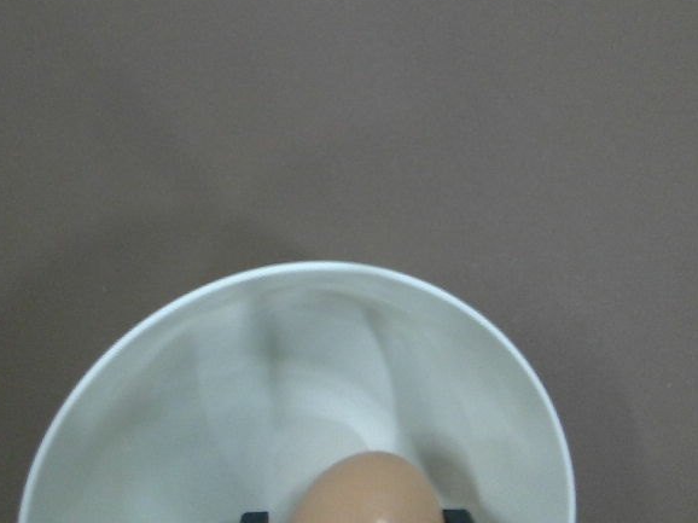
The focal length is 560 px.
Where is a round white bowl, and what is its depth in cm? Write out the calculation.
Location: (281, 371)
Endpoints: (297, 263), (297, 498)
Size in the image = 498 - 263 = 235 px
Actual size ~ 6.9 cm
Depth = focal length * actual size / size in the image = 560 * 6.9 / 235 = 16.4 cm
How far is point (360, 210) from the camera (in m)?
0.168
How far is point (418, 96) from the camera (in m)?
0.169
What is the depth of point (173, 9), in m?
0.158
